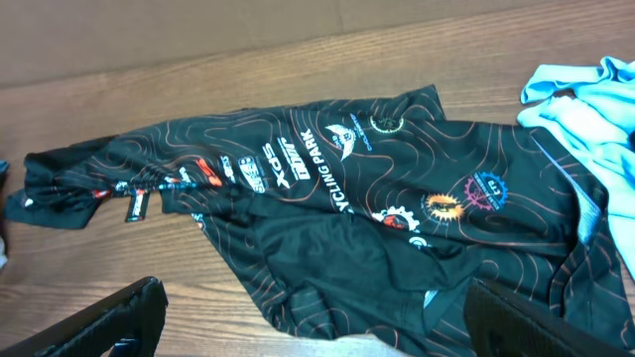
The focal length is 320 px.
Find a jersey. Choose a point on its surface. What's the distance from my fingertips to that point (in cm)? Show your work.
Where the fingertips would meet: at (313, 295), depth ~ 9.5 cm
Jersey: at (364, 202), depth ~ 36.4 cm
Forward = object depth - fingertip depth = 36.4 - 9.5 = 26.9 cm
Right of the fingertips ~ 5.7 cm
Down from the fingertips ~ -0.6 cm
Distance = sqrt(forward**2 + right**2 + down**2) = sqrt(26.9**2 + 5.7**2 + (-0.6)**2) = 27.5 cm
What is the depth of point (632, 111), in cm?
32.9
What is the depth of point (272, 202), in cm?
38.6
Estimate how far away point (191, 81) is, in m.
0.53
